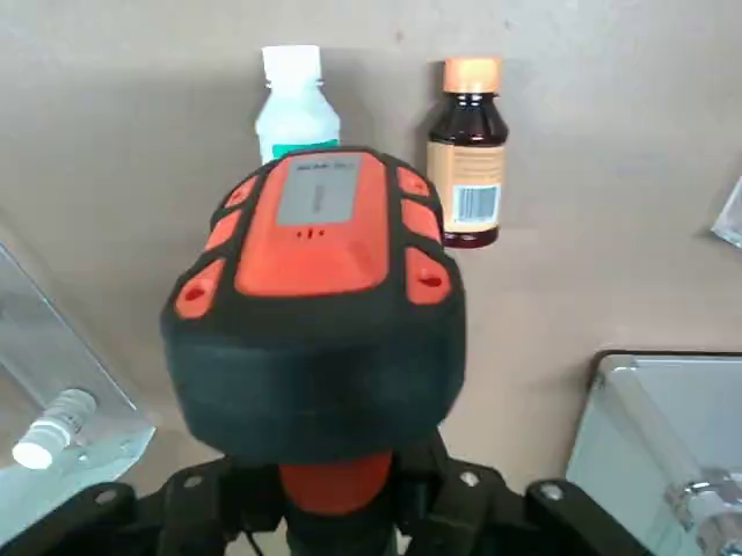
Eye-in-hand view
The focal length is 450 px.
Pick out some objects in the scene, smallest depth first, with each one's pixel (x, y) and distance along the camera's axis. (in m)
- white bottle: [296, 115], 0.226 m
- brown bottle: [468, 136], 0.229 m
- clear plastic container: [657, 446], 0.267 m
- clear plastic container: [67, 426], 0.342 m
- white bottle: [62, 421], 0.342 m

